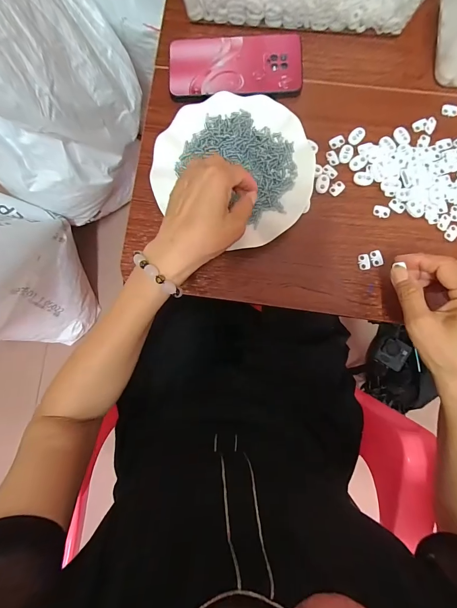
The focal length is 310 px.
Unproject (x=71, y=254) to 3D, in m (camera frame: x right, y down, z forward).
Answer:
(-0.389, -0.124, 0.756)

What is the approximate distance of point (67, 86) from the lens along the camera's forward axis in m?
0.53

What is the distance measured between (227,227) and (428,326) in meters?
0.20

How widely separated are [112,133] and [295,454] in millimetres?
690

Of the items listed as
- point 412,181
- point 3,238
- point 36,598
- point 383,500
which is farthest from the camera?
point 3,238

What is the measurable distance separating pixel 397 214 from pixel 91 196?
0.63 m

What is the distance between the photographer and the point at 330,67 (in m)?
0.39

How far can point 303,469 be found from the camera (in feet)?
1.24

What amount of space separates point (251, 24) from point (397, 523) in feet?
2.12

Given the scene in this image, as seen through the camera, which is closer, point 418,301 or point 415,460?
point 418,301

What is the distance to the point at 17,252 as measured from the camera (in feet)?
2.09

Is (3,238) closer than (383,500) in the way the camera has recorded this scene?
No

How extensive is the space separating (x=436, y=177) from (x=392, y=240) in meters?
0.09

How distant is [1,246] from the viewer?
23.41 inches

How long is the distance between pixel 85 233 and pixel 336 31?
71.5 centimetres

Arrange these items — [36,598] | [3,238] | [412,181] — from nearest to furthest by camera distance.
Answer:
[36,598] < [412,181] < [3,238]

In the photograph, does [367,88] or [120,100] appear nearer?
[367,88]

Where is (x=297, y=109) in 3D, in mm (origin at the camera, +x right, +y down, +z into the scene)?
(88, -248, 390)

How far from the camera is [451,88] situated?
0.37m

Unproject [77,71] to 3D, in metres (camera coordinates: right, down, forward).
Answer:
(-0.265, -0.408, 0.537)

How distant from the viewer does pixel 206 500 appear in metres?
0.38

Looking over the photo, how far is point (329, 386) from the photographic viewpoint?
44.7 cm

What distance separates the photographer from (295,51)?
37.6 centimetres
